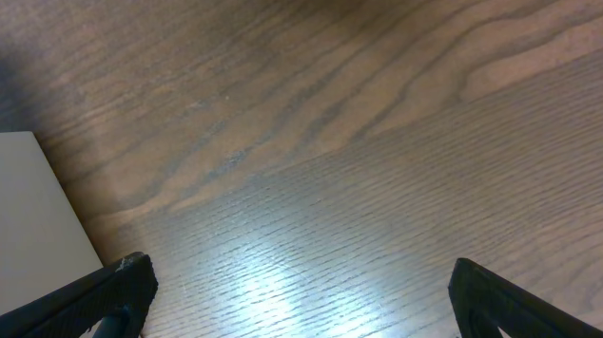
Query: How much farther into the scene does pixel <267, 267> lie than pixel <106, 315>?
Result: Around 161 mm, I think.
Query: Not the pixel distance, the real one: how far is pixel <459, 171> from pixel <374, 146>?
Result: It's about 62 mm.
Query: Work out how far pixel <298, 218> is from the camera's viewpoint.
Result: Roughly 226 mm.
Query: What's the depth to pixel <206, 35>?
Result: It's about 206 mm away.
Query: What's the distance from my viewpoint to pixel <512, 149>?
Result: I'd say 211 mm.
